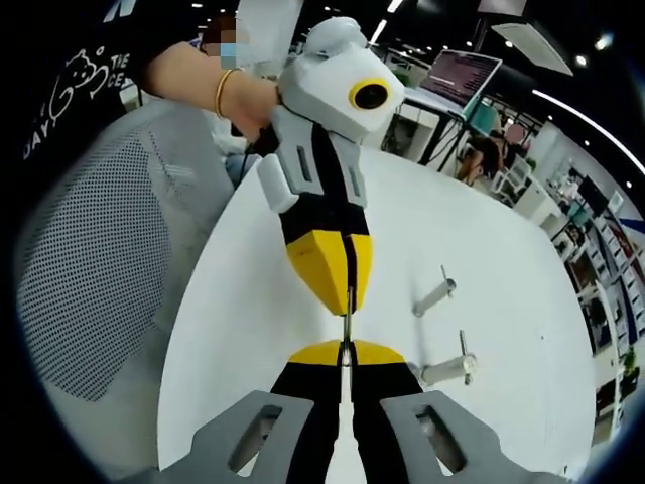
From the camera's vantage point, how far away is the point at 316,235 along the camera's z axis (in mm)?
105

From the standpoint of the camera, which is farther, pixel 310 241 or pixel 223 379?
pixel 223 379

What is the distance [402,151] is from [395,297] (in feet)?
7.621

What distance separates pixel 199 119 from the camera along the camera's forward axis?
19.7 centimetres

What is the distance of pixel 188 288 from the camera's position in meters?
0.176

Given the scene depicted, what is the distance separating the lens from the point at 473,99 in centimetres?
39.0

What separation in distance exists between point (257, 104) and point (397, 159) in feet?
1.454

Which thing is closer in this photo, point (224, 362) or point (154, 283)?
point (224, 362)

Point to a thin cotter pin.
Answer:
(347, 320)

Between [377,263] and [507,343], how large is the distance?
0.255 metres

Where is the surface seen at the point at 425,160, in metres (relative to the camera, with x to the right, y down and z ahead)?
(0.362, -0.344, 0.760)

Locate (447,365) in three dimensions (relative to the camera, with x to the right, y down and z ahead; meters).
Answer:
(0.099, 0.106, 0.149)

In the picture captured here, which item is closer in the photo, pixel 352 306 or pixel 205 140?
pixel 352 306

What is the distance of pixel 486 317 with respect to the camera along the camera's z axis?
250 mm

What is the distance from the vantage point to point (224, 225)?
239 millimetres

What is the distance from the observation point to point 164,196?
177 millimetres

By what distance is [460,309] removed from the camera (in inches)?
9.79

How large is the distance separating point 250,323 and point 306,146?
15.7 cm
